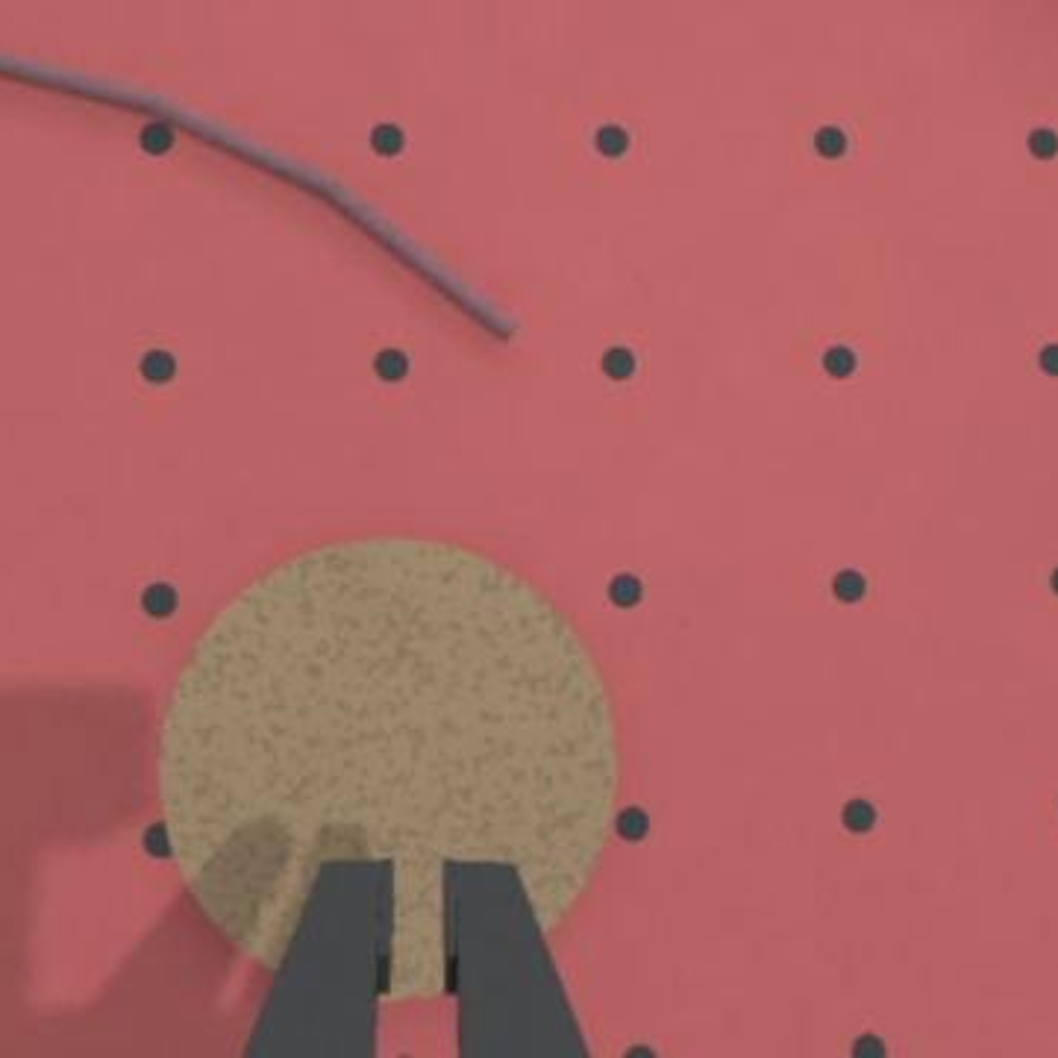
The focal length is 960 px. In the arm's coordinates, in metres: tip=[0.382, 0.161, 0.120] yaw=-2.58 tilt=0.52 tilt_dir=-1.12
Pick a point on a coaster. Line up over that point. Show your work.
Coaster: at (383, 745)
Where the gripper would land: (398, 773)
Offset right in the image: about -0.003 m
Offset up in the image: about 0.005 m
Image right, in the arm's axes = (cos(yaw), sin(yaw)) = (cos(-2.58), sin(-2.58)) = (-0.846, -0.533)
Image up, in the arm's axes = (-sin(yaw), cos(yaw)) = (0.533, -0.846)
Move = offset right * image right + offset up * image up = -0.003 * (-0.846, -0.533) + 0.005 * (0.533, -0.846) = (0.005, -0.003) m
Goal = tip + move = (0.382, 0.161) + (0.005, -0.003) = (0.387, 0.158) m
Distance to move = sqrt(0.005^2 + (-0.003)^2) = 0.006 m
Already lined up (within 0.02 m)? 0.006 < 0.02, so yes
